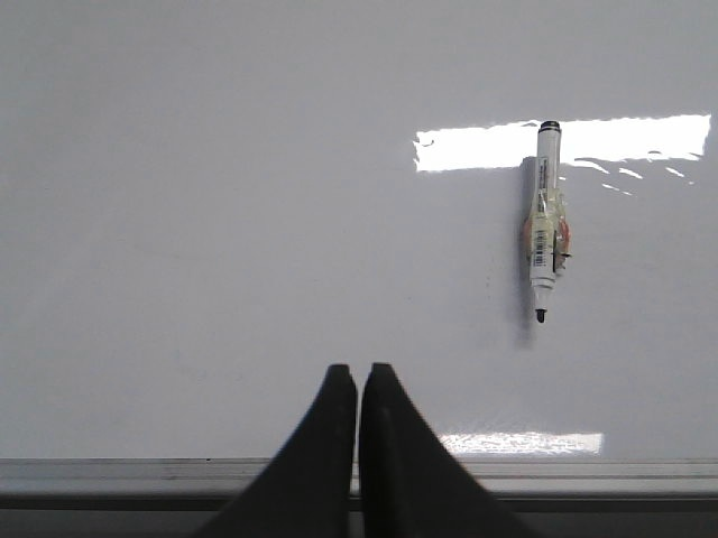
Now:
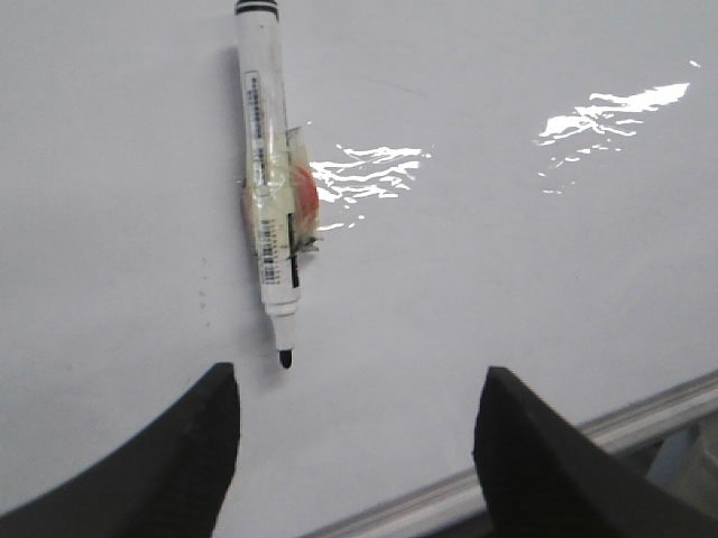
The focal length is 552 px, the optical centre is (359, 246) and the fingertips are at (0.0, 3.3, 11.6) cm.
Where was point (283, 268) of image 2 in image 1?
[548, 258]
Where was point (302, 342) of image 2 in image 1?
[551, 315]
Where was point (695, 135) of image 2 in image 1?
out of view
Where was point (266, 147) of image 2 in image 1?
[547, 193]
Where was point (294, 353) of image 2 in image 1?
[546, 315]
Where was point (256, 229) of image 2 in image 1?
[533, 237]
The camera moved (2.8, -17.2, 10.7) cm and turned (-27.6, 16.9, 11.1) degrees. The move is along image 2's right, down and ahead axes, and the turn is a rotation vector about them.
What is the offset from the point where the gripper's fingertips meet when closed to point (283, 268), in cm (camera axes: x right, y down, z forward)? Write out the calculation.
In image 1: (548, 258)
Lens distortion: small
Without the rotation = (548, 258) rotated by (27.6, -16.9, -11.1) degrees = (360, -45)
Shift in y = -45 - 268 = -313 px
Pixels from centre = -45 - 246 = -291 px
Depth = (focal length · move down - pixels from centre · move ahead) / shift = (552 · (-17.2) - (-291) · 10.7) / (-313) = (-9494.4 - (-3113.7)) / (-313) = -6380.7 / (-313) = 20.4 cm
Right of the camera = (x - centre x) · depth / focal length = (283 - 359) · 20.4 / 552 = -2.8 cm
Down from the camera = (y - centre y) · depth / focal length = (268 - 246) · 20.4 / 552 = 0.8 cm
From the fingertips = (right, down, depth) - fingertips = (-2.8, 0.8, 20.4) - (0.0, 3.3, 11.6) = (-2.8, -2.5, 8.8) cm
Between the fingers? no
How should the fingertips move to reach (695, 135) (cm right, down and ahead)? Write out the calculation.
In image 1: out of view, so can't triangulate
Estimated depth ≈ 26.9 cm
Right of the camera ≈ 16.1 cm
Down from the camera ≈ -5.4 cm
From the fingertips = (right, down, depth) - fingertips = (16.1, -5.4, 26.9) - (0.0, 3.3, 11.6) = (16.1, -8.7, 15.3) cm
Between the fingers? no
